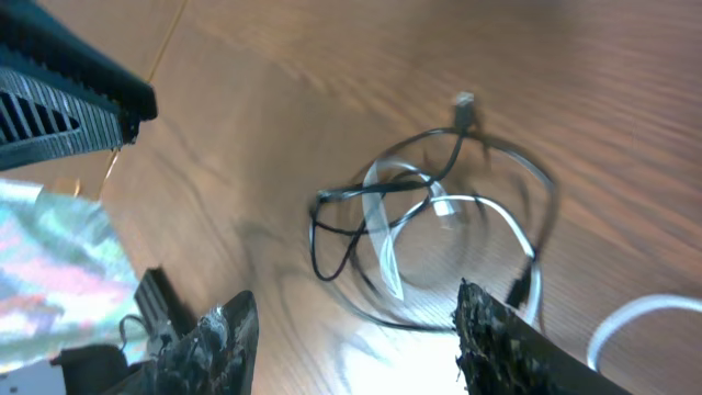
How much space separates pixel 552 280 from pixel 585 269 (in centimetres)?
2.3

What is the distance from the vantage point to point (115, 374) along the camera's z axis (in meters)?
0.38

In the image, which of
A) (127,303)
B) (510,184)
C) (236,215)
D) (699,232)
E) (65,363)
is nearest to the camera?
(699,232)

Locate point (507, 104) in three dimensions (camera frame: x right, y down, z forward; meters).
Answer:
(0.139, -0.080, 0.310)

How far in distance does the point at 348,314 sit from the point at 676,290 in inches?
10.22

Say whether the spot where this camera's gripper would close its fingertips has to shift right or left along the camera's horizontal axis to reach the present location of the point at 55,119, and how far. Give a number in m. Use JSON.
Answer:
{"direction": "left", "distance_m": 0.102}

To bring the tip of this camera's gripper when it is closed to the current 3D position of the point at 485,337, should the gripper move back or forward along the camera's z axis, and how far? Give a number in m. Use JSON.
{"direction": "back", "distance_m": 0.019}

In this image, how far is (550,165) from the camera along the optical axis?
0.28m

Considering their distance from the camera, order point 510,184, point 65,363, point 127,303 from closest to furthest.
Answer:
point 510,184 → point 65,363 → point 127,303

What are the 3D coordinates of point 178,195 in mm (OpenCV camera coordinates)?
(-291, 0, 609)

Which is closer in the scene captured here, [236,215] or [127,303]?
[236,215]

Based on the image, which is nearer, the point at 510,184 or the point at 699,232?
the point at 699,232

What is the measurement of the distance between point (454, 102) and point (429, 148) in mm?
49

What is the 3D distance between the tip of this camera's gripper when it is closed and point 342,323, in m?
0.29

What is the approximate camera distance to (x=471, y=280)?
0.30 meters

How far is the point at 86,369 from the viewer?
1.217 feet

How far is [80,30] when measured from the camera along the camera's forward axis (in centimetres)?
65.8

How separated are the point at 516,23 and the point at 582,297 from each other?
23.8 centimetres

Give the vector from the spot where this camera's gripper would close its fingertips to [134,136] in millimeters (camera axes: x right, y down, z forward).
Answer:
(-85, -58, 46)

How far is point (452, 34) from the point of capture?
0.35 meters

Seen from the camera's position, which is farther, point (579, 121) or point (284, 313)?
point (284, 313)

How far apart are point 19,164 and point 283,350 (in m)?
0.34

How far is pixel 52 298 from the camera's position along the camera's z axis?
88.8cm

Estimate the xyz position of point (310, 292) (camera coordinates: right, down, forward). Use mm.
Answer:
(-41, 108, 400)

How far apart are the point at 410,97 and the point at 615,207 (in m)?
0.20

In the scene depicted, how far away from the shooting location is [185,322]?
520 millimetres

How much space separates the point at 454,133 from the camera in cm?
33.4
